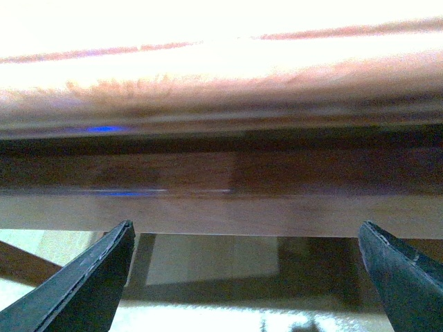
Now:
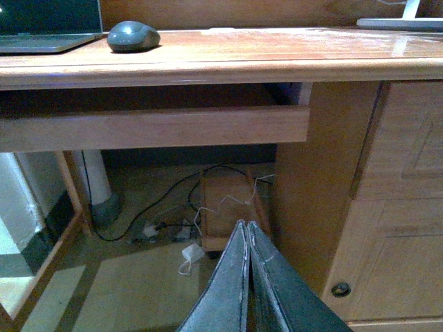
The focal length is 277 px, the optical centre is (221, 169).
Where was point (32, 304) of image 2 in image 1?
hidden
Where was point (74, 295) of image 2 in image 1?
[141, 248]
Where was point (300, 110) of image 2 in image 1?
out of view
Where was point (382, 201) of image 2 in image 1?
out of view
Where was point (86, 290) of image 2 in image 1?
[153, 244]
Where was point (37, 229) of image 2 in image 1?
hidden
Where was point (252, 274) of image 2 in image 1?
on the gripper
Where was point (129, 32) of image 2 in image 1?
out of view
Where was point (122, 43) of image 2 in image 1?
out of view
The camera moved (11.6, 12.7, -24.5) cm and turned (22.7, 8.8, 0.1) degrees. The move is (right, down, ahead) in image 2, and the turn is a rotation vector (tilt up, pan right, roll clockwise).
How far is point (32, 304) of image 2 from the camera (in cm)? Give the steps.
Same point in image 1: hidden, so can't triangulate
Depth ≈ 83.1 cm
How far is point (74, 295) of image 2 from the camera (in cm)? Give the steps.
Same point in image 1: (141, 248)
Lens distortion: small
Corrected for the turn = (141, 248) rotated by (-22.7, -8.8, -0.1) degrees = (66, 403)
Disparity in y = 403 − 295 = 108 px
Pixels from centre = 403 − 169 = 234 px
Depth = (focal length × move down − pixels from centre × move ahead) ÷ disparity = (277 × 12.7 − 234 × (-24.5)) ÷ 108 = (3517.9 − (-5733)) ÷ 108 = 9250.9 ÷ 108 = 85.7 cm
